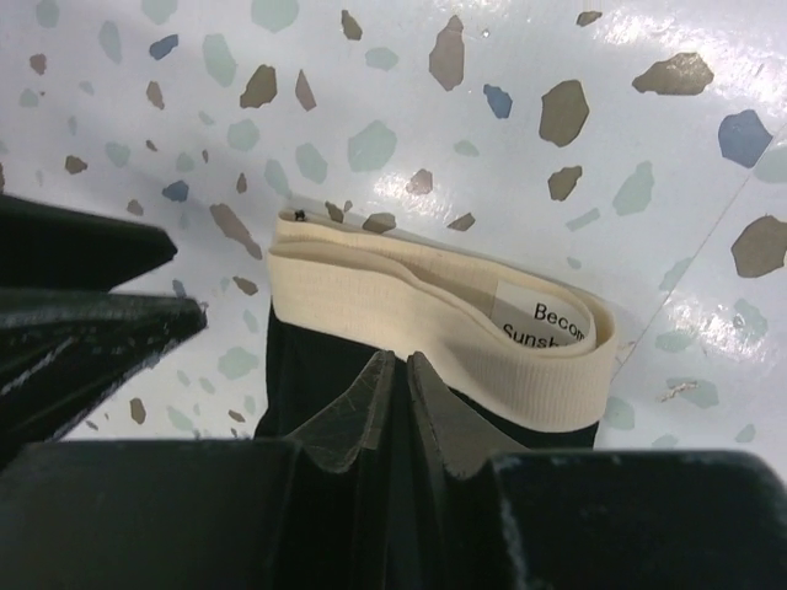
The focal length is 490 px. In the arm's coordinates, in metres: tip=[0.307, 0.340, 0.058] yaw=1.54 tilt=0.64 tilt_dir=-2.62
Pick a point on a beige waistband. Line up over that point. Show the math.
Beige waistband: pixel (381, 291)
Where the gripper would land: (423, 332)
Error right in the image ~ -0.017 m
Error up in the image ~ 0.012 m
Image right, in the arm's axes = (cos(yaw), sin(yaw)) = (cos(1.54), sin(1.54)) = (0.031, 1.000)
Image up, in the arm's axes = (-sin(yaw), cos(yaw)) = (-1.000, 0.031)
Move = error right * image right + error up * image up = -0.017 * (0.031, 1.000) + 0.012 * (-1.000, 0.031) = (-0.013, -0.017) m
Target = tip + move = (0.307, 0.340) + (-0.013, -0.017) = (0.294, 0.323) m
Length of the move = sqrt((-0.013)**2 + (-0.017)**2) = 0.021 m
Lined up before the move (within 0.02 m)? 0.021 >= 0.02, so no
